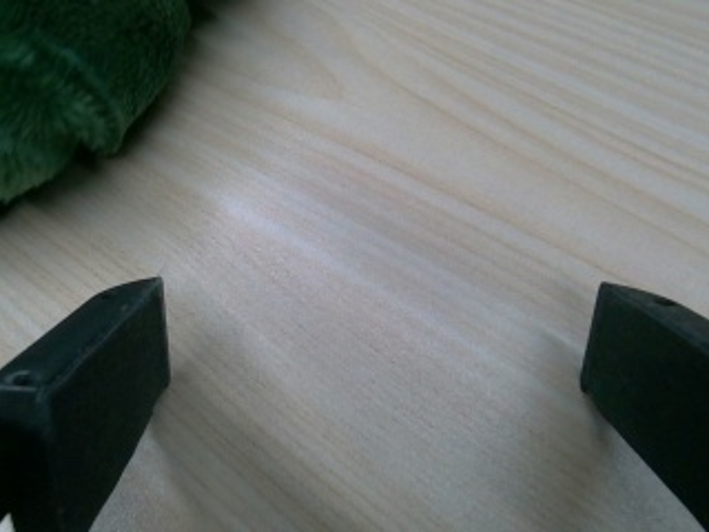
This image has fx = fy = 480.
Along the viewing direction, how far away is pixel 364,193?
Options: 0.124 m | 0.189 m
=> 0.124 m
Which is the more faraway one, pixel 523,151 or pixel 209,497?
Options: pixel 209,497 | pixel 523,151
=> pixel 523,151
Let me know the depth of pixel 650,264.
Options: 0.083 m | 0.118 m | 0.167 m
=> 0.118 m
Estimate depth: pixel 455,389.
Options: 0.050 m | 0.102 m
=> 0.102 m
